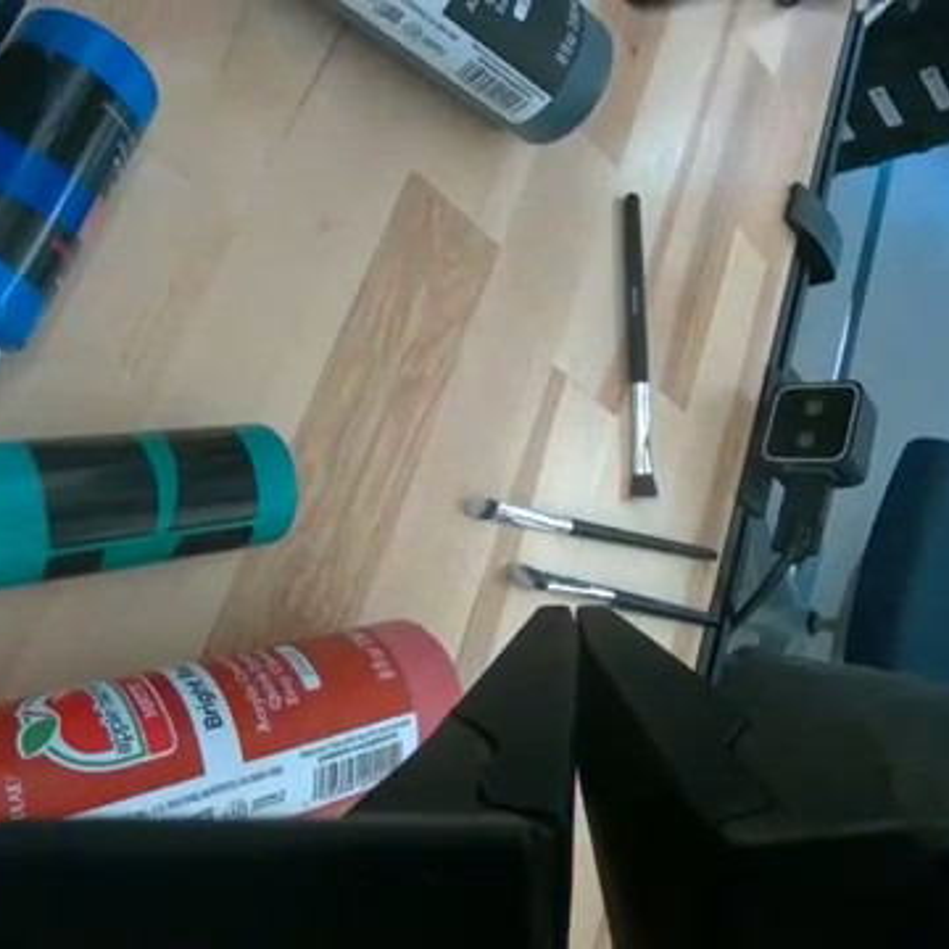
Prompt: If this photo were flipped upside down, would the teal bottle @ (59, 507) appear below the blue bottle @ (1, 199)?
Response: no

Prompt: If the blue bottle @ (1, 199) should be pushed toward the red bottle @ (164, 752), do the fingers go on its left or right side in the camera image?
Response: left

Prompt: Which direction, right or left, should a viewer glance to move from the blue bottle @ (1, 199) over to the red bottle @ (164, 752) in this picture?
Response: right

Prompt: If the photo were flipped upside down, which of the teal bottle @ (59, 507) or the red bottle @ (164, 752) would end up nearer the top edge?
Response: the red bottle

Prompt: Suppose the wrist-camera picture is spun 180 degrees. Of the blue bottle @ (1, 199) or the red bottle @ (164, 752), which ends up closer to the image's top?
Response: the red bottle

